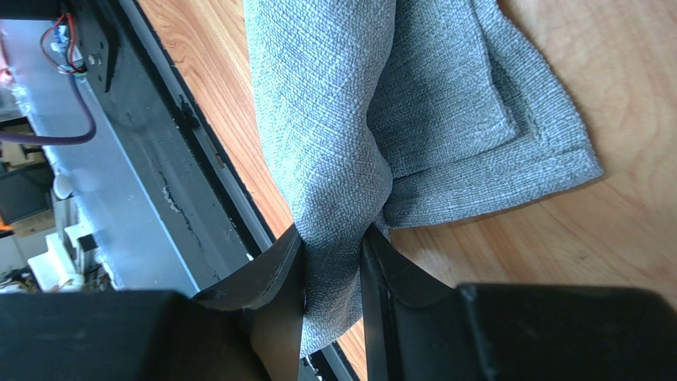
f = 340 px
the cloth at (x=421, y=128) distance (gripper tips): 6 centimeters.
